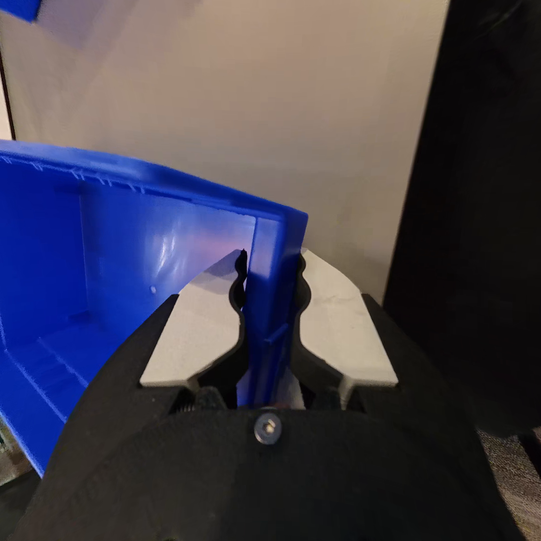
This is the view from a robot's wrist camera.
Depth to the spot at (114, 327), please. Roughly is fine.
The spot at (114, 327) sits about 27 cm away.
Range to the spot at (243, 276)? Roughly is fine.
About 12 cm from the camera.
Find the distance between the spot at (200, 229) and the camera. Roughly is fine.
Looks like 18 cm.
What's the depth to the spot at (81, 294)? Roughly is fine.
29 cm from the camera.
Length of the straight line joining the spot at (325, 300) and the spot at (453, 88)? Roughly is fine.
About 12 cm.
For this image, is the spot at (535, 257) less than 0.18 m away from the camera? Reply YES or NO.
YES
